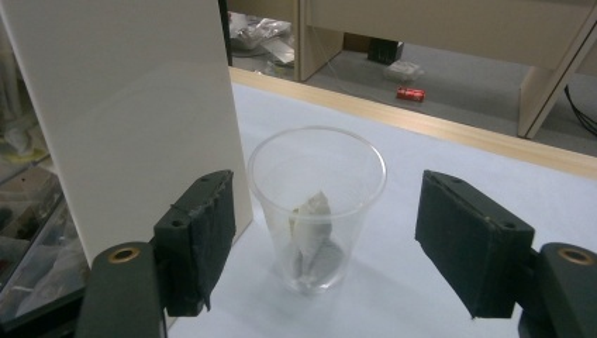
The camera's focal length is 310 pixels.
So how far is the surface at (428, 86) from the surface at (127, 275)?
Options: 2.86 m | 1.91 m
Answer:
1.91 m
From the camera, how far is the surface at (66, 247)?
Options: 0.16 m | 0.05 m | 0.09 m
Answer:
0.16 m
I'd like to know which is nearer the camera: the surface at (380, 85) or the surface at (127, 275).
Options: the surface at (127, 275) | the surface at (380, 85)
Answer:
the surface at (127, 275)
How far are the surface at (559, 134) and the surface at (510, 49) from each other?
Options: 0.52 m | 1.14 m | 0.11 m | 0.24 m
Answer:
0.52 m
Give the depth of the surface at (156, 182) relative to the camera.
Options: 0.07 m | 0.14 m | 0.56 m | 0.28 m
Answer:
0.14 m
The surface at (428, 86) or the surface at (510, 49): which one is nearer the camera?
Options: the surface at (510, 49) | the surface at (428, 86)
Answer:
the surface at (510, 49)
How much is the distance from the surface at (380, 85) to the surface at (156, 182)?
Options: 0.81 m | 1.76 m | 8.42 m | 3.85 m
Answer:
1.76 m
Under 0.86 m from the camera, the surface at (559, 134)?
Options: Yes | No
Answer:
No
